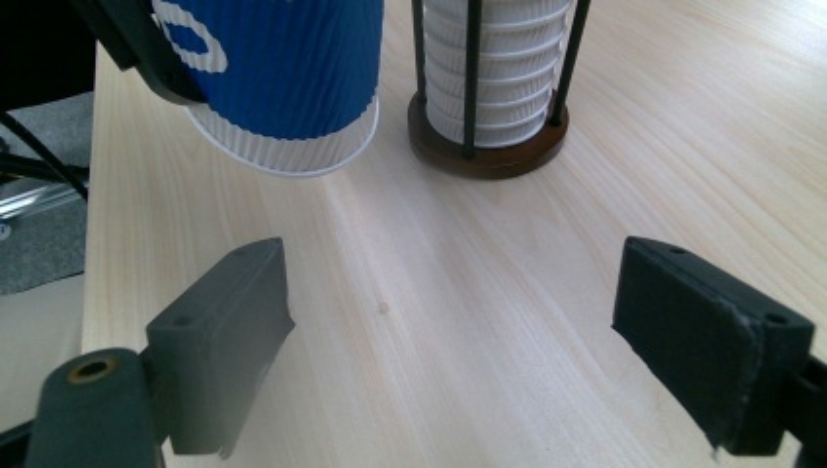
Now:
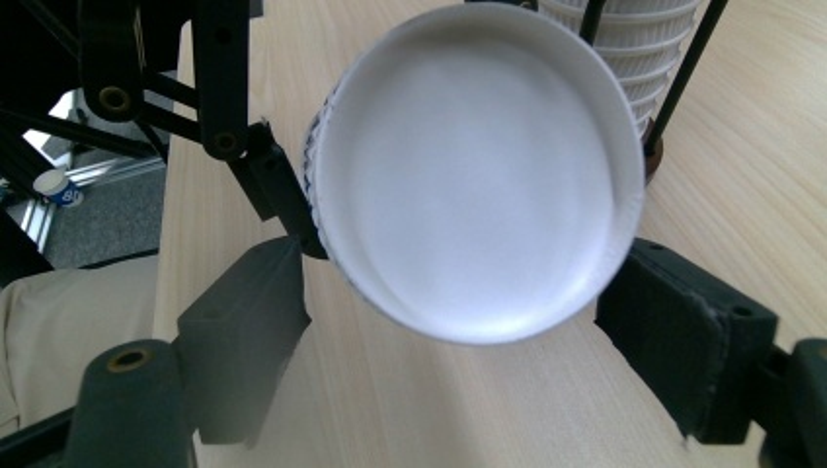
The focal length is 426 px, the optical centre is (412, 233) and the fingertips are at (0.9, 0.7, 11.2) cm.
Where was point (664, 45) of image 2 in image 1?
[547, 19]
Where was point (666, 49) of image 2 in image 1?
[550, 22]
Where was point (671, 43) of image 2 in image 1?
[556, 16]
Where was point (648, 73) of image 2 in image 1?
[538, 45]
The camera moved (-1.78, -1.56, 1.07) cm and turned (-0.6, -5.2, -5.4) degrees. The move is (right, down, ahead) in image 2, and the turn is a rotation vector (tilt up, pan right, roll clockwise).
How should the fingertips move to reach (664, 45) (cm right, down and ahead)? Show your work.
Match in image 1: (547, 19)
Lens distortion: small
Corrected for the turn = (547, 19) rotated by (0.6, 5.2, 5.4) degrees = (613, 22)
Shift in x = 613 - 664 = -51 px
Pixels from centre = 613 - 412 = 201 px
Depth = (focal length * move right - pixels from centre * move ahead) / shift = (426 * (-1.78) - 201 * 1.07) / (-51) = (-758.28 - 215.07) / (-51) = -973.35 / (-51) = 19.1 cm
Right of the camera = (x - centre x) * depth / focal length = (664 - 412) * 19.1 / 426 = 11.3 cm
Down from the camera = (y - centre y) * depth / focal length = (45 - 233) * 19.1 / 426 = -8.4 cm
Offset = (right, down, depth) - fingertips = (11.3, -8.4, 19.1) - (0.9, 0.7, 11.2) = (10.4, -9.1, 7.9) cm
Would the fingertips close on that exact spot? no
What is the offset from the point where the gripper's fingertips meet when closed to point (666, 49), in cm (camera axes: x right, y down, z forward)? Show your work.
Match in image 1: (550, 22)
Lens distortion: small
Corrected for the turn = (550, 22) rotated by (0.6, 5.2, 5.4) degrees = (616, 25)
Shift in x = 616 - 666 = -50 px
Pixels from centre = 616 - 412 = 204 px
Depth = (focal length * move right - pixels from centre * move ahead) / shift = (426 * (-1.78) - 204 * 1.07) / (-50) = (-758.28 - 218.28) / (-50) = -976.56 / (-50) = 19.5 cm
Right of the camera = (x - centre x) * depth / focal length = (666 - 412) * 19.5 / 426 = 11.6 cm
Down from the camera = (y - centre y) * depth / focal length = (49 - 233) * 19.5 / 426 = -8.4 cm
Offset = (right, down, depth) - fingertips = (11.6, -8.4, 19.5) - (0.9, 0.7, 11.2) = (10.7, -9.1, 8.3) cm
Would the fingertips close on that exact spot? no
